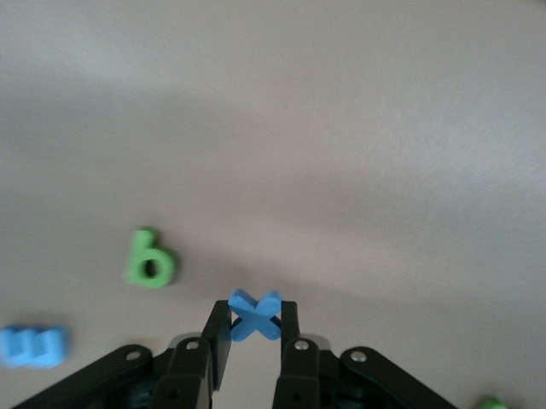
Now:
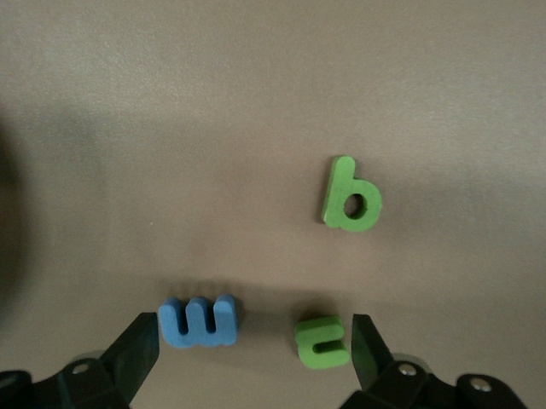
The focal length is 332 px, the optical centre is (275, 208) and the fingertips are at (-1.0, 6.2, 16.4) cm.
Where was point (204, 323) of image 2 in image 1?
[33, 349]
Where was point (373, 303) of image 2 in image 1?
[170, 343]
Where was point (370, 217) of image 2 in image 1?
[161, 278]
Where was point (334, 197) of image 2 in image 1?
[130, 261]
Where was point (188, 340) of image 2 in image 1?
[17, 361]
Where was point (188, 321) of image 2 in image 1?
[19, 346]
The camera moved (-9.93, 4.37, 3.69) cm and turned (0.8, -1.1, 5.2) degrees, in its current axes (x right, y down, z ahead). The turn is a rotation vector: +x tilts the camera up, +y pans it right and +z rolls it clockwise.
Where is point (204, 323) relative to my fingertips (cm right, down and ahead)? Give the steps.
In image 1: (33, 349)
Lens distortion: small
Without the rotation = (33, 349) rotated by (-0.8, 1.1, -5.2) degrees = (55, 374)
Disparity in x = 55 - 204 = -149 px
Pixels from centre = 55 - 275 = -220 px
Depth = (focal length * move right - pixels from centre * move ahead) / disparity = (332 * (-9.93) - (-220) * 3.69) / (-149) = (-3296.76 - (-811.8)) / (-149) = -2484.96 / (-149) = 16.7 cm
Right of the camera = (x - centre x) * depth / focal length = (204 - 275) * 16.7 / 332 = -3.6 cm
Down from the camera = (y - centre y) * depth / focal length = (323 - 208) * 16.7 / 332 = 5.8 cm
Offset = (right, down, depth) - fingertips = (-3.6, 5.8, 16.7) - (-1.0, 6.2, 16.4) = (-2.6, -0.4, 0.3) cm
Between the fingers? maybe
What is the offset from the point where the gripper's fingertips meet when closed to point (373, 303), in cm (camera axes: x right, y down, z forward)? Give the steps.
In image 1: (170, 343)
Lens distortion: small
Without the rotation = (170, 343) rotated by (-0.8, 1.1, -5.2) degrees = (189, 356)
Disparity in x = 189 - 373 = -184 px
Pixels from centre = 189 - 275 = -86 px
Depth = (focal length * move right - pixels from centre * move ahead) / disparity = (332 * (-9.93) - (-86) * 3.69) / (-184) = (-3296.76 - (-317.34)) / (-184) = -2979.42 / (-184) = 16.2 cm
Right of the camera = (x - centre x) * depth / focal length = (373 - 275) * 16.2 / 332 = 4.8 cm
Down from the camera = (y - centre y) * depth / focal length = (303 - 208) * 16.2 / 332 = 4.6 cm
Offset = (right, down, depth) - fingertips = (4.8, 4.6, 16.2) - (-1.0, 6.2, 16.4) = (5.8, -1.6, -0.2) cm
Between the fingers? no
